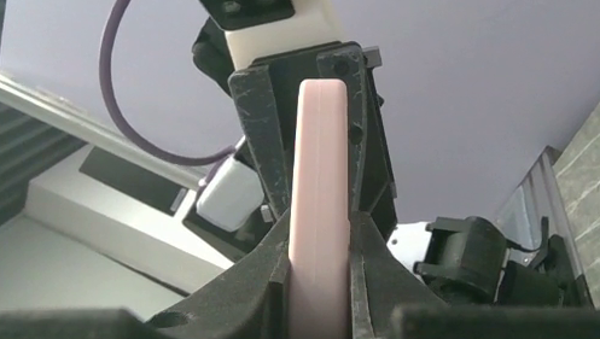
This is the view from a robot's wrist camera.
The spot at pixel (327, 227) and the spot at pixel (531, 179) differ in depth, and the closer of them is the spot at pixel (327, 227).
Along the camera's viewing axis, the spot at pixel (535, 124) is 0.724 metres out.
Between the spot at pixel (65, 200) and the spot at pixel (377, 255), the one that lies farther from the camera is the spot at pixel (65, 200).
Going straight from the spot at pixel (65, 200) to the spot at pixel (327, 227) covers 3.803 metres.
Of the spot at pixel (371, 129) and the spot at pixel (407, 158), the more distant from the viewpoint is the spot at pixel (407, 158).
